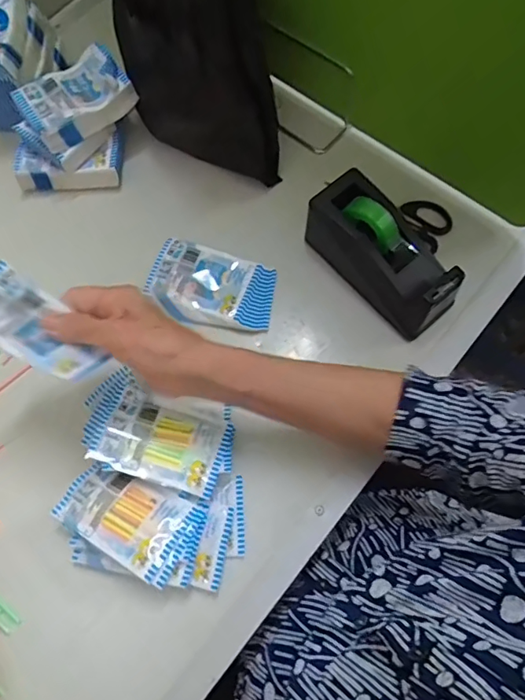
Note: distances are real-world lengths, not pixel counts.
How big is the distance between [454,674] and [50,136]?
52.9cm

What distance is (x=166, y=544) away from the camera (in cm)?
39.8

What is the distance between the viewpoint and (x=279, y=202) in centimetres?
54.2

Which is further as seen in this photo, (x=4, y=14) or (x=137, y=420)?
(x=4, y=14)

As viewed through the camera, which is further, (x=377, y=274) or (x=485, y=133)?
(x=485, y=133)

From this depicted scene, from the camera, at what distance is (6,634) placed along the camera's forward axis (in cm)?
41.2

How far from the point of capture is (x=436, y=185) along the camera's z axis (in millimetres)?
532

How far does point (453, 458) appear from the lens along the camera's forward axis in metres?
0.359

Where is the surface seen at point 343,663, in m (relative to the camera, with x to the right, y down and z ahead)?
(0.052, 0.202, 0.331)

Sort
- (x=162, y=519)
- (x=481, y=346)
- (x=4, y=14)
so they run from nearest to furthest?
1. (x=162, y=519)
2. (x=4, y=14)
3. (x=481, y=346)

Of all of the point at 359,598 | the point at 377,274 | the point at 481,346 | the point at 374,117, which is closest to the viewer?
the point at 359,598

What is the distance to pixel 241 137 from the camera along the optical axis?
48.2cm

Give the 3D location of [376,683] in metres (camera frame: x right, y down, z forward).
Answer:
(0.066, 0.191, 0.295)

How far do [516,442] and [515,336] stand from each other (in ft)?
3.130

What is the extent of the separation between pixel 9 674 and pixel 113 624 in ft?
0.276

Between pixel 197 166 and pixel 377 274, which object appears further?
pixel 197 166

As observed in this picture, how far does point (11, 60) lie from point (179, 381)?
383 millimetres

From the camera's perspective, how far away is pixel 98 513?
1.358 feet

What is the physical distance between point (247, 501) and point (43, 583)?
0.595 ft

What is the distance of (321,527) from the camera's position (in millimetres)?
434

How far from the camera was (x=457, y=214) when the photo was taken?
0.540 meters

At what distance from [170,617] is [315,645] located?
0.120 metres

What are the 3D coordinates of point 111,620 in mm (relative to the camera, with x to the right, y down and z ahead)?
(-123, 221, 420)
